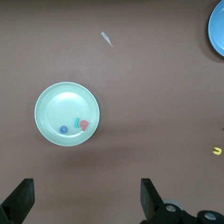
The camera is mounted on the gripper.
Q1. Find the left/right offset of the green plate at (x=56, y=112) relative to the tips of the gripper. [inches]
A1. It comes to 4.9 in left.

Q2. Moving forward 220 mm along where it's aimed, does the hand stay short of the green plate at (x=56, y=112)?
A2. Yes

